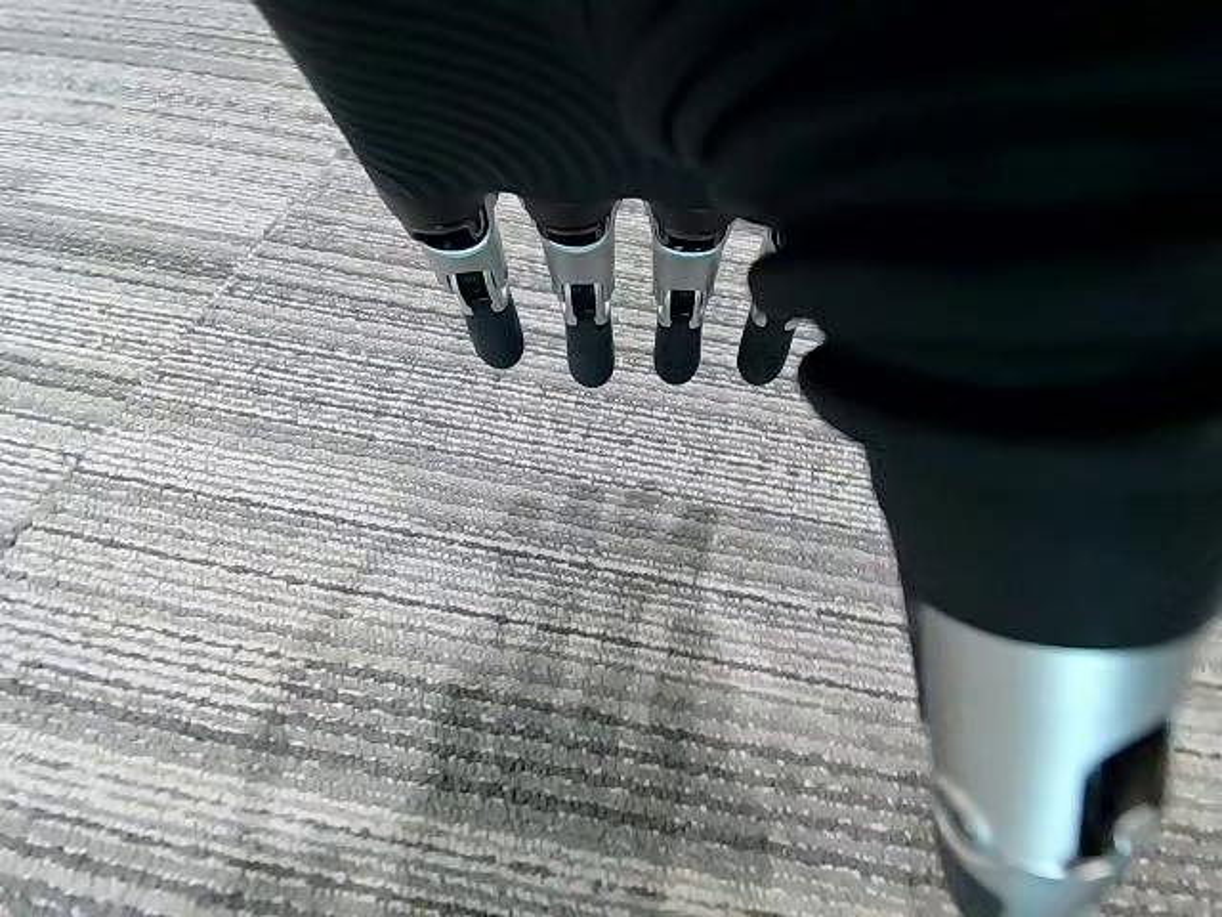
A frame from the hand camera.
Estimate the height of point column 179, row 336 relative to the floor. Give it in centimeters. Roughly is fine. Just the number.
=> 0
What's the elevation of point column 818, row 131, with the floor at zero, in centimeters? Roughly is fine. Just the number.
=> 16
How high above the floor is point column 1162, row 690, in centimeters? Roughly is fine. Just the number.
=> 13
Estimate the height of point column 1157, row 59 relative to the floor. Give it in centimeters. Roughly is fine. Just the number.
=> 17
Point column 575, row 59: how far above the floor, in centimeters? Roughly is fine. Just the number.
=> 16
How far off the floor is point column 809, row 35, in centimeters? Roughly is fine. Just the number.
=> 17
